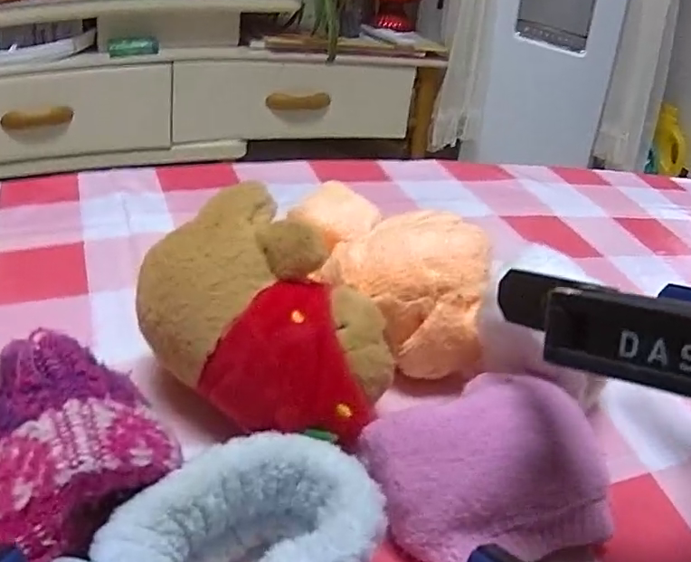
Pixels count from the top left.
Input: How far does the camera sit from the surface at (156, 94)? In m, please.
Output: 1.182 m
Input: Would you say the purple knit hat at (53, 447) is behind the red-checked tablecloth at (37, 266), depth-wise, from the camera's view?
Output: no
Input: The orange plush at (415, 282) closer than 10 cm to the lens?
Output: no
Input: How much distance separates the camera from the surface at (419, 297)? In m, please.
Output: 0.252 m
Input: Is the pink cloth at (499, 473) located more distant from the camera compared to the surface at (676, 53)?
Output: no
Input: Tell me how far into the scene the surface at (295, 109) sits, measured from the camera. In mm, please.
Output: 1304 mm
